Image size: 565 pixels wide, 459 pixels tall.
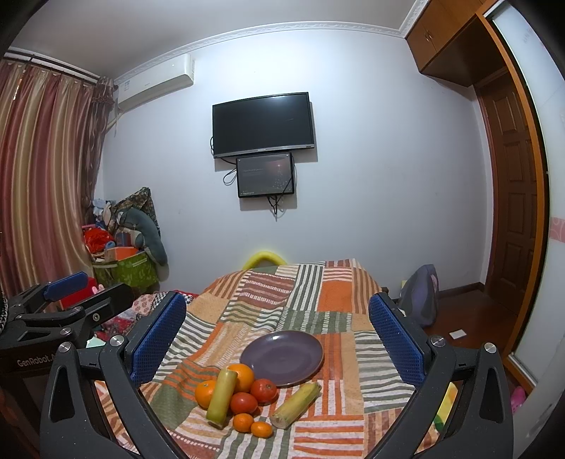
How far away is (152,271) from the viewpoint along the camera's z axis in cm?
164.3

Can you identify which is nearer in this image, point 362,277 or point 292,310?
point 292,310

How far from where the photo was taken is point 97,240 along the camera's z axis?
53.17 inches

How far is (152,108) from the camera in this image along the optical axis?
1548 millimetres

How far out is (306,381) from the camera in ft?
1.22

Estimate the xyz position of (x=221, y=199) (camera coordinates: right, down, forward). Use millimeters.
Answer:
(-412, -265, 1606)

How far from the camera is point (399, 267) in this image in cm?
153.6

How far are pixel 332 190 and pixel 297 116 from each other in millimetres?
589

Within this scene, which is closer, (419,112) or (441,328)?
(441,328)

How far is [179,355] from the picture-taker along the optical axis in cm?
46.2

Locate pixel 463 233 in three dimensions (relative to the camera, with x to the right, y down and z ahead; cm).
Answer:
(167.9, -0.9, 141.3)

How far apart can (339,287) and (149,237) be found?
1.52 meters

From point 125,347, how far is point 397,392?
0.44 meters

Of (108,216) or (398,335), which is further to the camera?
(108,216)

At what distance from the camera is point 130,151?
1.63 metres

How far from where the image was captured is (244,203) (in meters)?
1.59

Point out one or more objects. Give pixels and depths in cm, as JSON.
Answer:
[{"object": "empty purple plate", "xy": [281, 357], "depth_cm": 46.2}, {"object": "bag", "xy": [422, 293], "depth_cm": 125.7}]

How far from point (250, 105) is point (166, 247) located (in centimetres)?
134.0
